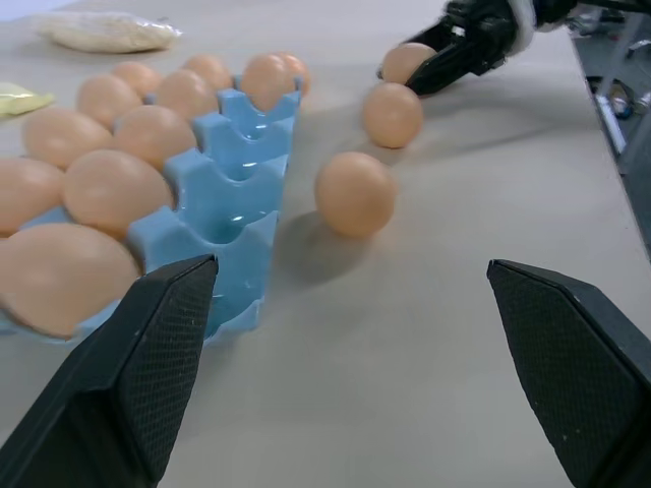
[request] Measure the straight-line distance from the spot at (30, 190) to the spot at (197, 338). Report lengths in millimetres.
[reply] They're about 133 millimetres apart.
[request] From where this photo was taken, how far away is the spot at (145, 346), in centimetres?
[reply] About 6.3 centimetres.
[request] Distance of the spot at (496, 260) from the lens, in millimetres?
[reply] The camera is 100 millimetres from the spot at (496, 260).
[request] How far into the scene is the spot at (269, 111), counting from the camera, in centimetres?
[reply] 28.2 centimetres.
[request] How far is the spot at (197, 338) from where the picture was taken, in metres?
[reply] 0.088 metres, roughly.
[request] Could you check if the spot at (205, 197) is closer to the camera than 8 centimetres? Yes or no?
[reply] no
